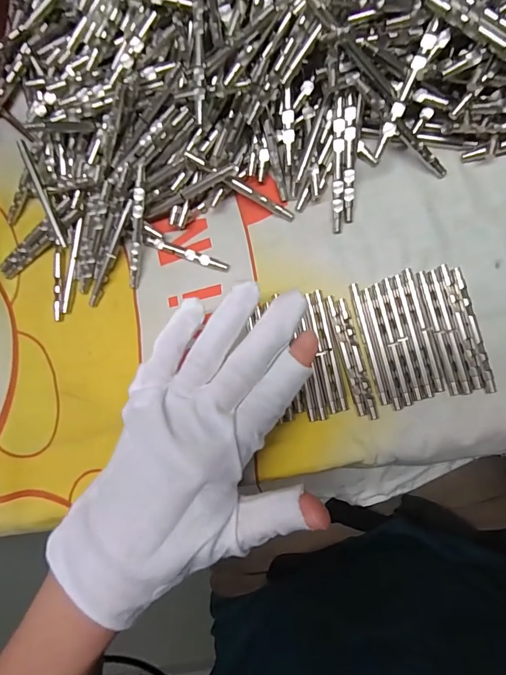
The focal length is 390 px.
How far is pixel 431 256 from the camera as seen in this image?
0.22 meters

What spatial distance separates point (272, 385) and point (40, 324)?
161 mm

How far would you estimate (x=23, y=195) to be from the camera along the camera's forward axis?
0.25 metres

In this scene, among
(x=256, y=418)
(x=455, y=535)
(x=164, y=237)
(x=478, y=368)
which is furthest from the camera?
(x=455, y=535)

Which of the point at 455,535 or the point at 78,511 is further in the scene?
the point at 455,535

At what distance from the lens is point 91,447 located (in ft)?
0.80

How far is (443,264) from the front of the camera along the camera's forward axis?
0.21 m

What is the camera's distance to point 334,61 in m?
0.19

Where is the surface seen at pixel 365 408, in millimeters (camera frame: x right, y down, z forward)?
(62, 39, 216)

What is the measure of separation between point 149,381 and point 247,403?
0.174 ft

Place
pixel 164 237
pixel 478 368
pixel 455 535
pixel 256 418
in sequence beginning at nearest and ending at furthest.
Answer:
pixel 256 418, pixel 478 368, pixel 164 237, pixel 455 535

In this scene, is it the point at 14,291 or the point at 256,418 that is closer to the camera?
the point at 256,418

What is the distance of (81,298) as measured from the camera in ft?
0.81

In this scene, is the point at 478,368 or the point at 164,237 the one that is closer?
the point at 478,368

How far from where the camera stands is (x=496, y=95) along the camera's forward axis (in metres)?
0.19

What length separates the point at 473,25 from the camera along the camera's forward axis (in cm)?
17.5

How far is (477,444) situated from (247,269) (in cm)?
16.2

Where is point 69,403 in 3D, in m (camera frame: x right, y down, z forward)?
(-0.115, 0.041, 0.246)

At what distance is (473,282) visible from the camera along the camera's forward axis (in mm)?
211

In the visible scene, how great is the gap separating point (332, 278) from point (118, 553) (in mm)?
178

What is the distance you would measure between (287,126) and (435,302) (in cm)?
12.4

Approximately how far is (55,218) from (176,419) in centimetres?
14.7

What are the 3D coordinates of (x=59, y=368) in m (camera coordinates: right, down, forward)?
(-0.122, 0.020, 0.248)
